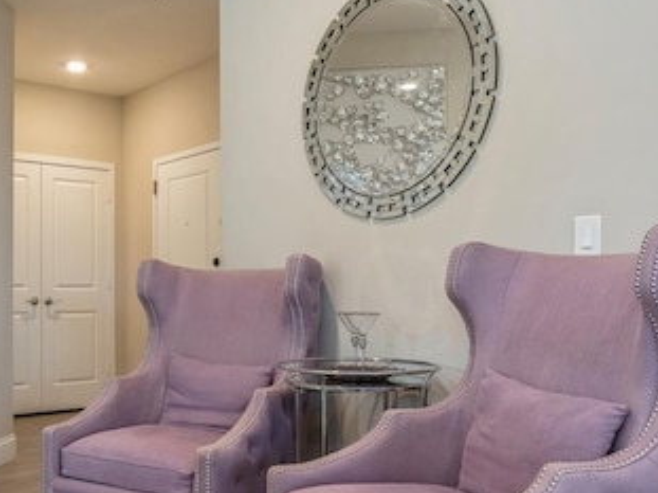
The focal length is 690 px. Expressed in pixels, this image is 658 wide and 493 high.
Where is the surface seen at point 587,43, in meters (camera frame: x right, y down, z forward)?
(0.72, -0.58, 2.23)

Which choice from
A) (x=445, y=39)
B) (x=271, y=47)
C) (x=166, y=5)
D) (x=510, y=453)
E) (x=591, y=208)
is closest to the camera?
(x=510, y=453)

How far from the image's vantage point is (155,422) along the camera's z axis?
2.73 meters

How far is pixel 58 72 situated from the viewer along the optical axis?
204 inches

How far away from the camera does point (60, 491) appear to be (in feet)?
7.62

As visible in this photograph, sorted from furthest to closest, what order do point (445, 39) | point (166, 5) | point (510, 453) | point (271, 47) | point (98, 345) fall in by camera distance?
1. point (98, 345)
2. point (166, 5)
3. point (271, 47)
4. point (445, 39)
5. point (510, 453)

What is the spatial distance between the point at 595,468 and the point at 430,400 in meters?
1.17

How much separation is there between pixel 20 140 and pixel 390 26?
371 centimetres

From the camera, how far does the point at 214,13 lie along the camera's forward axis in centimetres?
433

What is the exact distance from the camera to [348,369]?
7.71 feet

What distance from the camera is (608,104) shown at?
217 centimetres

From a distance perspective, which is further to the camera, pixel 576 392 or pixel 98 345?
pixel 98 345

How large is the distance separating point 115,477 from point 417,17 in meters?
1.96

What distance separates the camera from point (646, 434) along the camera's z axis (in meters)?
1.53

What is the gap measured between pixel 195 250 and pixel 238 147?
1866 millimetres

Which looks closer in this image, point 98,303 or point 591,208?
point 591,208

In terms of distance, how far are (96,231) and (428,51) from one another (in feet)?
12.8

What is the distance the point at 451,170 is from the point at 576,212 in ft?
1.56

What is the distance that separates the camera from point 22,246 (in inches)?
207

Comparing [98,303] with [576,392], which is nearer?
[576,392]

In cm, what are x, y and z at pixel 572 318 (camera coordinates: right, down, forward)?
(60, 19, 188)

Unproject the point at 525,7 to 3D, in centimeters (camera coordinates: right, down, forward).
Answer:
(59, -74, 238)

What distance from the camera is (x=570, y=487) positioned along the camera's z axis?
140 centimetres
